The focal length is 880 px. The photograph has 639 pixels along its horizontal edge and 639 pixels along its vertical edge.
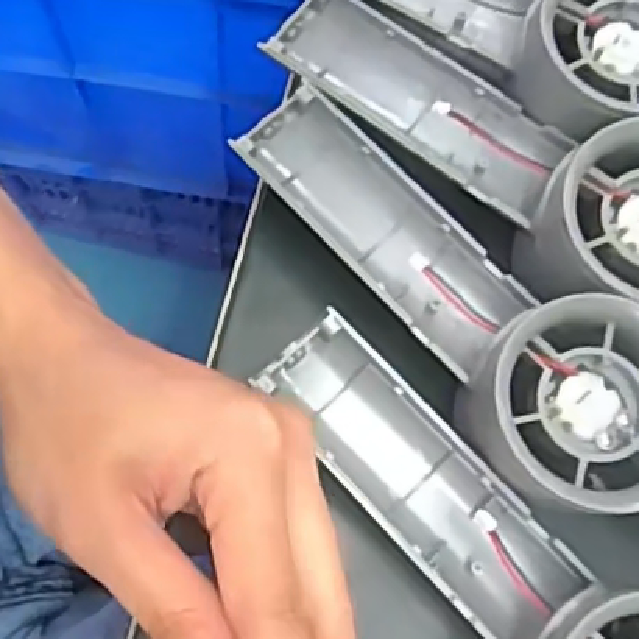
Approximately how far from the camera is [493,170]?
0.956 ft

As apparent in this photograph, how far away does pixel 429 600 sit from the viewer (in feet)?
0.954

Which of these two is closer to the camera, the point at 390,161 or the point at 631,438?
the point at 631,438

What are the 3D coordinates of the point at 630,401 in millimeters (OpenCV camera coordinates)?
(85, 22, 257)

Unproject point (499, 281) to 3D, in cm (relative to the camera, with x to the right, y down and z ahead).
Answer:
(5.5, -1.2, 28.1)

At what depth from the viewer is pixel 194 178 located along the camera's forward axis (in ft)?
2.371

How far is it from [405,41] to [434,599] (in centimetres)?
18.2

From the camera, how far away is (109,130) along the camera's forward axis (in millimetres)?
670

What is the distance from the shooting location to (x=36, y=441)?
0.226 metres

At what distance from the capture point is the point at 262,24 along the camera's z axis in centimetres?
49.8

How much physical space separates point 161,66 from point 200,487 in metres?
0.413

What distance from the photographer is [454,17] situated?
0.307 metres

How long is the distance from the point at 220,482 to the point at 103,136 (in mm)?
524

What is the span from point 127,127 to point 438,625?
18.92 inches

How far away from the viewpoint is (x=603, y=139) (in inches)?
10.45

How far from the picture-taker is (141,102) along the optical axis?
24.02 inches

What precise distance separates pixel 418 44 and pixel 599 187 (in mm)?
77

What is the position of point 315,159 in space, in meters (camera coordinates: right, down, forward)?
(-0.002, -0.053, 0.291)

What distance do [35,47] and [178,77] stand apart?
9.8cm
